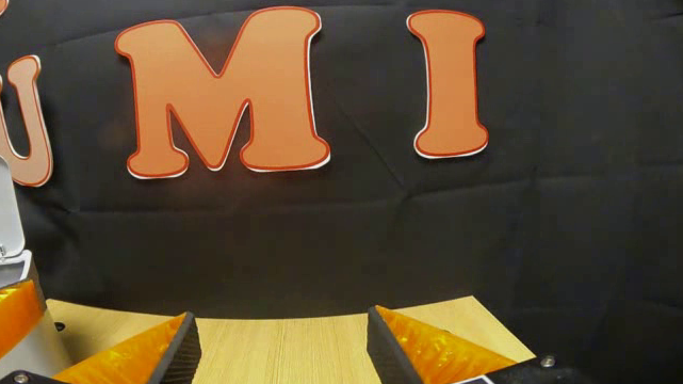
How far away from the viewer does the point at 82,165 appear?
509 millimetres

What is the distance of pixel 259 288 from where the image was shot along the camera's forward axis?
639 mm

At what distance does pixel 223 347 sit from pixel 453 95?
671 millimetres

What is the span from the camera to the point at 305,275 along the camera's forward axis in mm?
637

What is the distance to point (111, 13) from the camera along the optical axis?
0.43 meters

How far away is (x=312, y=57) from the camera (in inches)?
19.86

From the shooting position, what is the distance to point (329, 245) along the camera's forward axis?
0.62 meters

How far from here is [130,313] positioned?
2.097 ft

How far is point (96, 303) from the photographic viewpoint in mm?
620

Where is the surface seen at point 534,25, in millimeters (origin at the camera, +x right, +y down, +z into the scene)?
(414, -354, 531)

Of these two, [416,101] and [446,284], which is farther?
[446,284]

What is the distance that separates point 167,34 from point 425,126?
474mm

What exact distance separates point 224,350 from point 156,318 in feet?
0.68

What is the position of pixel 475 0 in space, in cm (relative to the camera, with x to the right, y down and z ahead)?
(27.3, -38.4, 50.8)

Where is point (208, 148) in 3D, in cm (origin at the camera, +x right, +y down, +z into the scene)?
(-21.8, -8.0, 52.7)

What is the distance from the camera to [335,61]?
1.681ft

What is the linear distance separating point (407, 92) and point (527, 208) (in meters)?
0.38

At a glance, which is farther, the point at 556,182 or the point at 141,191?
the point at 556,182

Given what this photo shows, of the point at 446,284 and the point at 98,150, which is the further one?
the point at 446,284

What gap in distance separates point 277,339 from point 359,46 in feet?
2.04

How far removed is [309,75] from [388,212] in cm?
30.1
